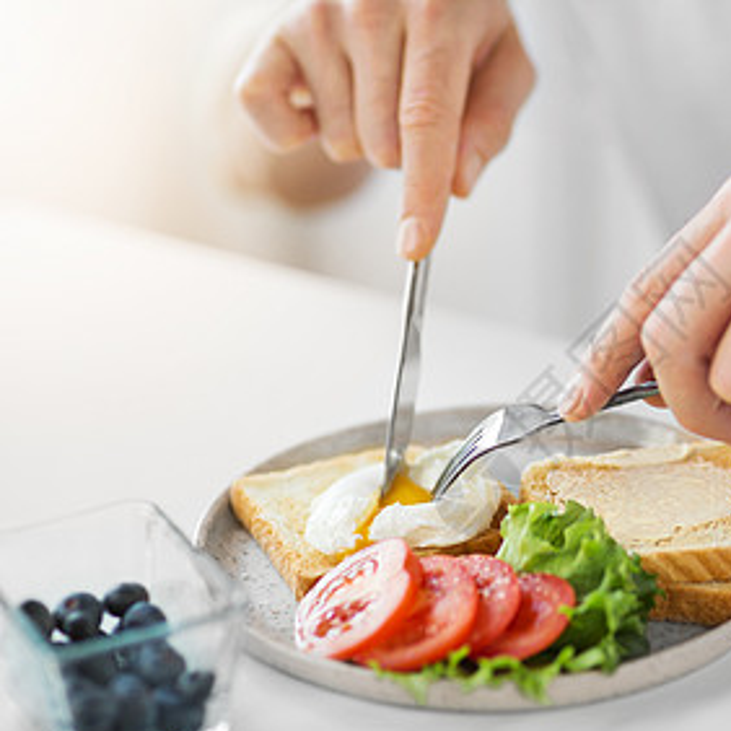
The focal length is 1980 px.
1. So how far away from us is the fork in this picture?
About 81.2cm.
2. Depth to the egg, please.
About 80.1cm.
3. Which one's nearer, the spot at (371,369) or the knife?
The knife.
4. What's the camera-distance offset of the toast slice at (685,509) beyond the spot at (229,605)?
About 15.3cm.
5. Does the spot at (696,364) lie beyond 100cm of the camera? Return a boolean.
False
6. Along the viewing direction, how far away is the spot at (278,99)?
About 99.9cm.
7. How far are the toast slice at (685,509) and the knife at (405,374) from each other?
About 14.3cm.
